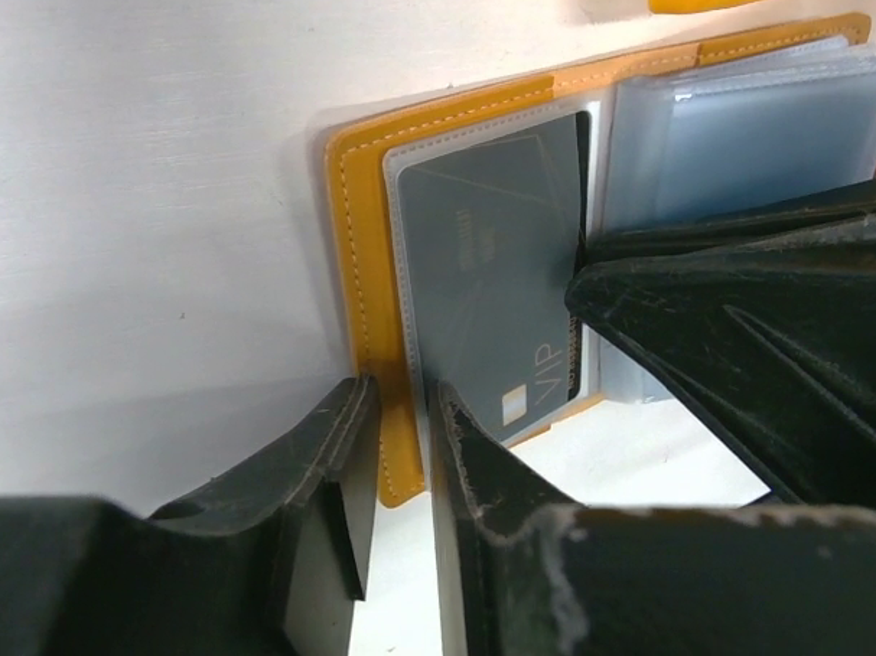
### Looking down the gripper's axis, how far ahead of the tips is the grey card at pixel x=491, y=196? (in cm) Just the number.
2.8

### fingertips—the card holder at pixel x=360, y=146 distance? (in cm) Just the number.
5.8

### does the gripper need to shift right to line up with the grey card at pixel x=491, y=196
Yes

